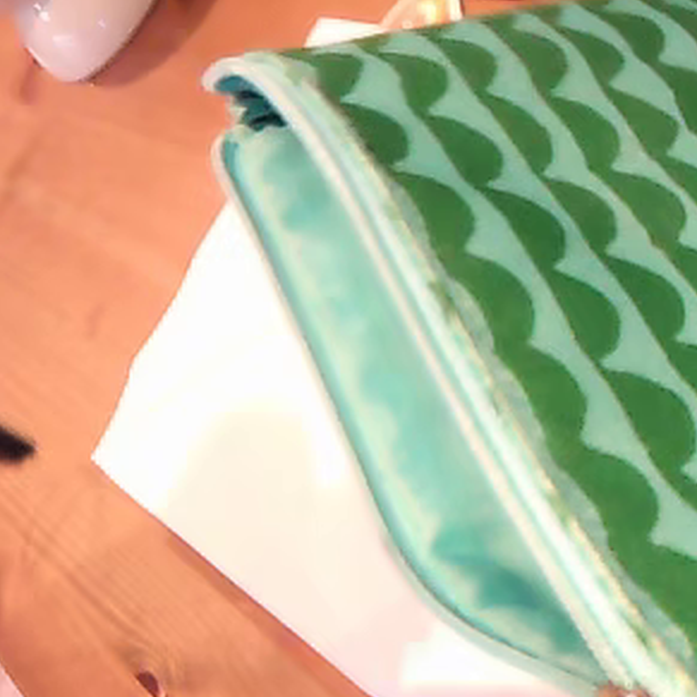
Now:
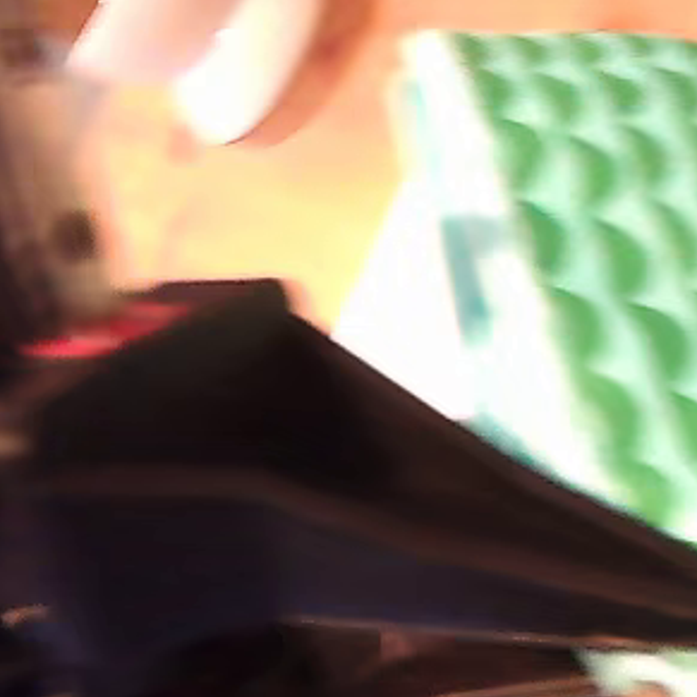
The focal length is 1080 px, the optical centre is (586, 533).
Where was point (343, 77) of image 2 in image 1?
[203, 17]
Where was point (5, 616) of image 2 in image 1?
out of view
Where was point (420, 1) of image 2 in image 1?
out of view
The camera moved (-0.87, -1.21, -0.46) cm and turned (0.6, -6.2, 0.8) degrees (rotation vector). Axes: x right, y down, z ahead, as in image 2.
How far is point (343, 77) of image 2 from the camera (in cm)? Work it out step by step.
Match in image 1: (203, 17)
Lens distortion: small
With the camera's turn undone = (203, 17) rotated by (-0.6, 6.2, -0.8) degrees = (325, 51)
Shift in y = 51 − 77 = -26 px
Pixels from centre = 51 − 533 = -482 px
Depth = (focal length × move down − pixels from centre × move ahead) ÷ shift = (1080 × (-1.21) − (-482) × (-0.46)) ÷ (-26) = (-1306.8 − 221.72) ÷ (-26) = -1528.52 ÷ (-26) = 58.8 cm
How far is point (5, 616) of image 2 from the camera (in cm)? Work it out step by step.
Match in image 1: out of view, so can't triangulate
Estimated depth ≈ 13.2 cm
